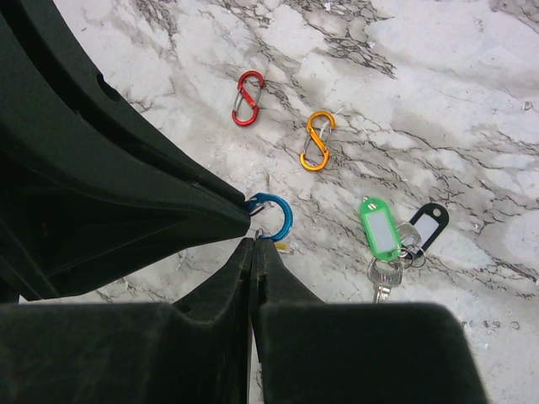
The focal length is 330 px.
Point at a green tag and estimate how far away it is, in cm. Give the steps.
Location: (375, 214)
Opposite edges: (370, 197), (390, 260)
Size in pixels = √((390 − 370)² + (260 − 197)²) = 66 px
Real size ≈ 4.9 cm
Distance = focal length × real size / size in pixels = 330 × 4.9 / 66 = 24.5 cm
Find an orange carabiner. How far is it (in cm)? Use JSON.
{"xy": [313, 136], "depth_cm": 26.8}
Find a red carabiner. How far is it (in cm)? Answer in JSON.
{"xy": [251, 73], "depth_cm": 28.9}
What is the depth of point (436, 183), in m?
0.254
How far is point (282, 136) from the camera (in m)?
0.279
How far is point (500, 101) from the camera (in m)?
0.258
